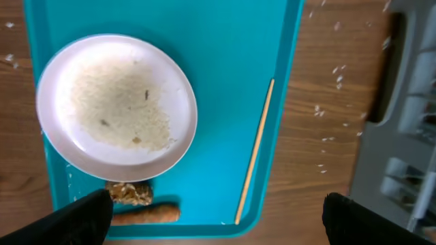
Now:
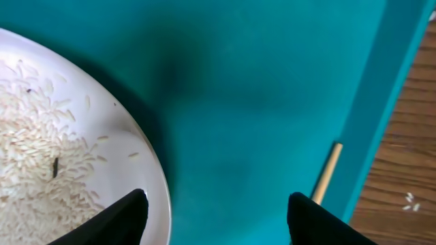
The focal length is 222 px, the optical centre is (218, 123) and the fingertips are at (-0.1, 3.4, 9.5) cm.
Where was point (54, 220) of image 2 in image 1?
[146, 119]
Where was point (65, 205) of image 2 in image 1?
[150, 112]
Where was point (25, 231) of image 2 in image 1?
[136, 123]
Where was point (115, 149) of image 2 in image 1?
[170, 87]
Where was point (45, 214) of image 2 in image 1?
[143, 115]
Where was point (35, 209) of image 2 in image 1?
[139, 113]
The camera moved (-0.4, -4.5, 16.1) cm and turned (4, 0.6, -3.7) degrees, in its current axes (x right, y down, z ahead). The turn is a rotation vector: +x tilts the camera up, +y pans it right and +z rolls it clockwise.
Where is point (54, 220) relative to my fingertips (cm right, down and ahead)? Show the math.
Same point in image 1: (146, 119)
Lens distortion: small
With the camera's turn undone = (146, 119) rotated by (-4, -0.6, 3.7) degrees = (143, 130)
Disparity in y = 130 - 220 = -90 px
Pixels from centre = 130 - 123 = 7 px
Depth = (focal length * move down - pixels from centre * move ahead) / disparity = (222 * (-4.5) - 7 * 16.1) / (-90) = (-999 - 112.7) / (-90) = -1111.7 / (-90) = 12.4 cm
Right of the camera ~ -9.3 cm
Down from the camera ~ 5.5 cm
Offset = (right, down, depth) - fingertips = (-9.3, 5.5, 12.4) - (-0.1, 3.4, 9.5) = (-9.2, 2.1, 2.9) cm
Between the fingers? no
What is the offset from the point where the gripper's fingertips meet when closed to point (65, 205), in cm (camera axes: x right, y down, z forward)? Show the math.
Same point in image 1: (150, 112)
Lens distortion: small
With the camera's turn undone = (150, 112) rotated by (-4, -0.6, 3.7) degrees = (148, 123)
Disparity in x = 148 - 65 = 83 px
Pixels from centre = 148 - 218 = -70 px
Depth = (focal length * move right - pixels from centre * move ahead) / disparity = (222 * (-0.4) - (-70) * 16.1) / 83 = (-88.8 - (-1127)) / 83 = 1038.2 / 83 = 12.5 cm
Right of the camera = (x - centre x) * depth / focal length = (65 - 218) * 12.5 / 222 = -8.6 cm
Down from the camera = (y - centre y) * depth / focal length = (205 - 123) * 12.5 / 222 = 4.6 cm
Offset = (right, down, depth) - fingertips = (-8.6, 4.6, 12.5) - (-0.1, 3.4, 9.5) = (-8.5, 1.2, 3.0) cm
Between the fingers? no
